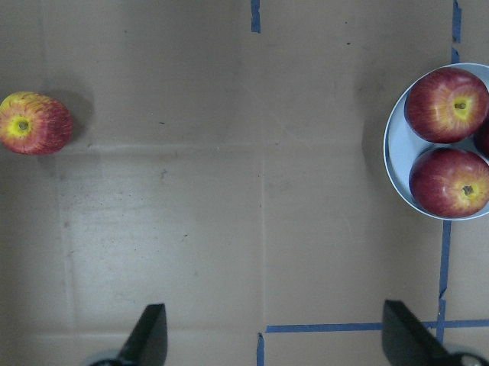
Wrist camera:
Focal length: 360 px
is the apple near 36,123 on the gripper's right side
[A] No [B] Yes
A
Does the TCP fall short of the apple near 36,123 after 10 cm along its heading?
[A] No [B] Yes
B
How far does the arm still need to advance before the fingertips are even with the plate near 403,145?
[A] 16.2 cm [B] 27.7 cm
B
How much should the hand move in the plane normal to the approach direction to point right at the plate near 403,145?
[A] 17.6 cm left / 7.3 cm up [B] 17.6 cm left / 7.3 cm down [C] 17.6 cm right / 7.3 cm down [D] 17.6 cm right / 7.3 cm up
D
